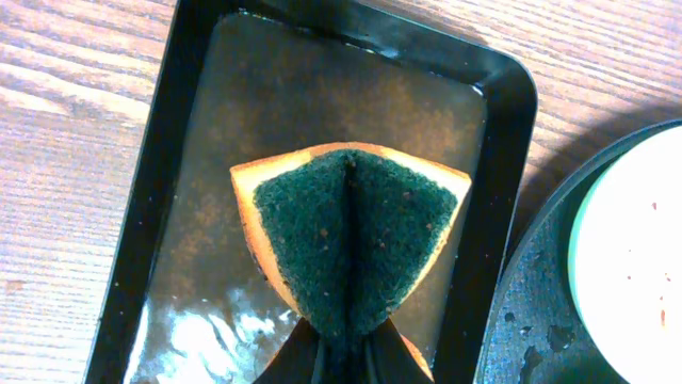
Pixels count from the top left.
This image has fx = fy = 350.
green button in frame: No.
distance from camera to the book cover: Not found.
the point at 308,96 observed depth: 20 centimetres.
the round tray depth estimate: 23 centimetres.
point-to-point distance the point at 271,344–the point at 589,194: 22 centimetres.
